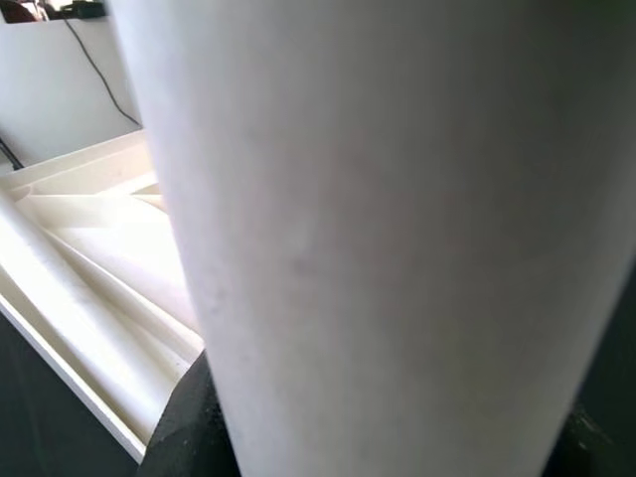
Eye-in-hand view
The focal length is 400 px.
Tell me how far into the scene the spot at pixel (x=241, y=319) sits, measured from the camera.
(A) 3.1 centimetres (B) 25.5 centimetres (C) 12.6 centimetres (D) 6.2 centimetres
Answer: (D)
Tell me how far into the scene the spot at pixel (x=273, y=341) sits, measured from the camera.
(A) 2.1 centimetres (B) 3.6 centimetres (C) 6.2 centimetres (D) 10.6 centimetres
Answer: (C)
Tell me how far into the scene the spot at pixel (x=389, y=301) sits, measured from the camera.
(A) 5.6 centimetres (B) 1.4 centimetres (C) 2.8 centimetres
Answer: (A)
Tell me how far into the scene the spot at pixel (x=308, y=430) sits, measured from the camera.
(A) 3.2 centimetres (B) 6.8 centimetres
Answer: (B)
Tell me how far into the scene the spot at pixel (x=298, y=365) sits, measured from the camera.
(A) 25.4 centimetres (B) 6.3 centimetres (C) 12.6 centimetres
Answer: (B)
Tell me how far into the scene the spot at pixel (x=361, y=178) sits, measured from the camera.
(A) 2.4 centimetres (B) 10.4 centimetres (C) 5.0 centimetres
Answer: (C)
